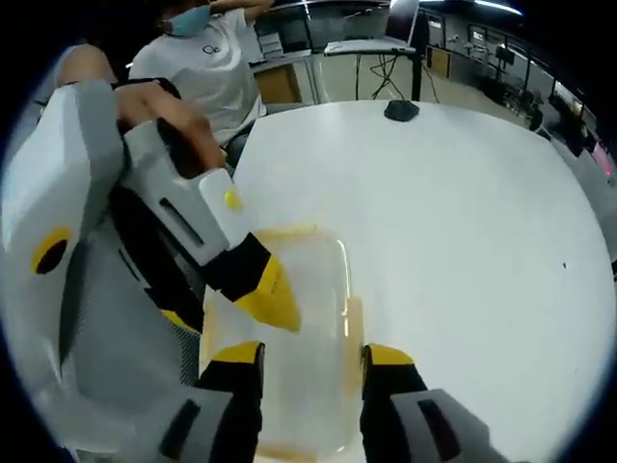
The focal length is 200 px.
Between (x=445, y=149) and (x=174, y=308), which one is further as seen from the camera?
(x=445, y=149)

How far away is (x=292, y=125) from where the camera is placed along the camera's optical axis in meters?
0.390

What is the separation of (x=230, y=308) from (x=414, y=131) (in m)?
0.434

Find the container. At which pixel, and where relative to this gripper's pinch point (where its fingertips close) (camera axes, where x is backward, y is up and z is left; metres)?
(304, 289), offset (-0.085, 0.008, 0.017)

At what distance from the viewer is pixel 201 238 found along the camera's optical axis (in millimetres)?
72

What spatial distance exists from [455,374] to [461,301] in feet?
0.264

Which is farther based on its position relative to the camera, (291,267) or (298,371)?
(291,267)

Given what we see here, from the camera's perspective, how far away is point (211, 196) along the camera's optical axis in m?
0.066

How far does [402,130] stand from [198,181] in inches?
15.69

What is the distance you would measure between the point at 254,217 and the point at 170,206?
21.0cm

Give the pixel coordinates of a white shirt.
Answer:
[207,58]

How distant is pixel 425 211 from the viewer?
9.02 inches

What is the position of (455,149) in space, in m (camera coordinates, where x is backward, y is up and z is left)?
(-0.278, 0.180, -0.275)

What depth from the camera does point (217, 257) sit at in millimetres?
78

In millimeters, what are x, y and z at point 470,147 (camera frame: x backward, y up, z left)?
(-277, 200, -327)

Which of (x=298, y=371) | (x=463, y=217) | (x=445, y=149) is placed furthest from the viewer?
(x=445, y=149)

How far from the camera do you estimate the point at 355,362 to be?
6.57 inches

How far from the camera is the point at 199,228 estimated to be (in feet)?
0.228

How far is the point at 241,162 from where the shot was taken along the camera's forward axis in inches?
13.93
